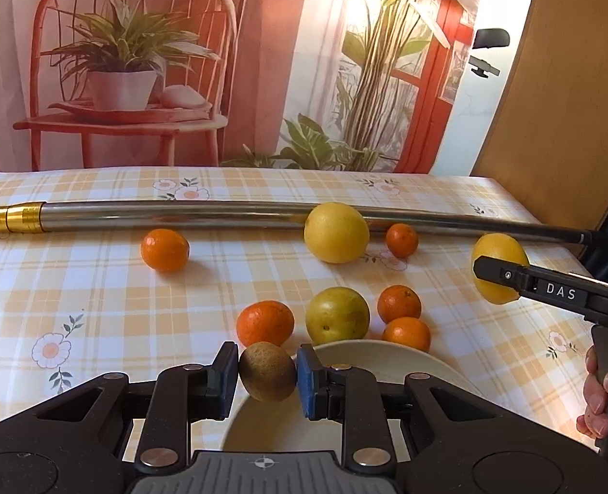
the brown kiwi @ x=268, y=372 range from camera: 13 centimetres.
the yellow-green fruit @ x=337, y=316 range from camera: 24 centimetres.
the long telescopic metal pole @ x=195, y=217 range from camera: 32 centimetres.
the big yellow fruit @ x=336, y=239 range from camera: 31 centimetres.
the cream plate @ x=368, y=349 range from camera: 24 centimetres.
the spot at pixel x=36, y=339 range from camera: 20 centimetres.
